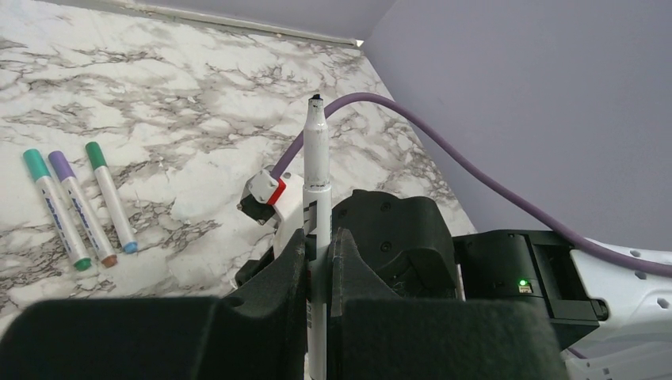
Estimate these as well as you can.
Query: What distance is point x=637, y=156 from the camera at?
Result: ~60.1 centimeters
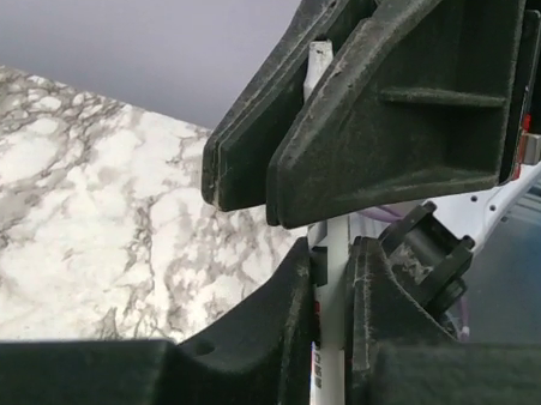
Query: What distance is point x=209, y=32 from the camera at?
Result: ~65.8 centimeters
